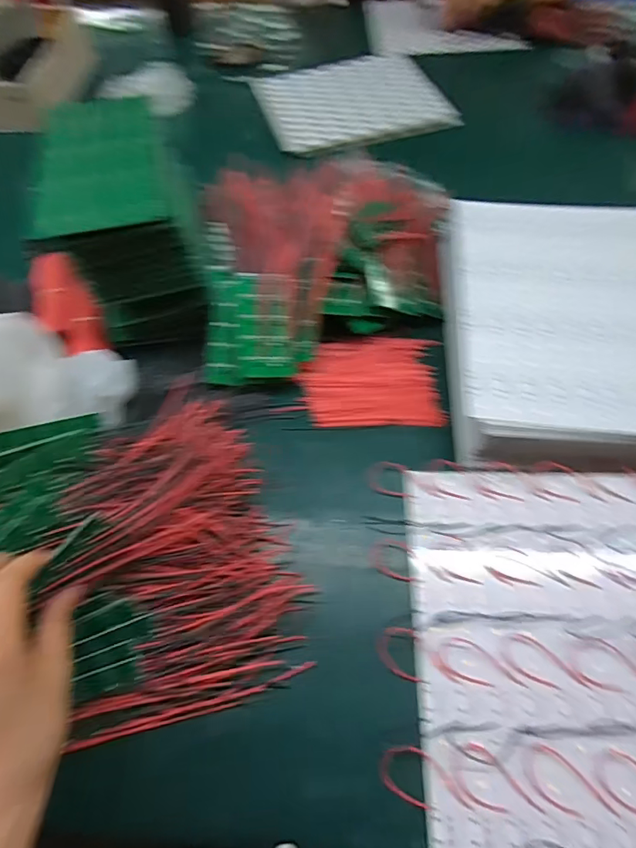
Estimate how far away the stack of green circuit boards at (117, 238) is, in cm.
45.0
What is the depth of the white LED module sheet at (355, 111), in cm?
69.4
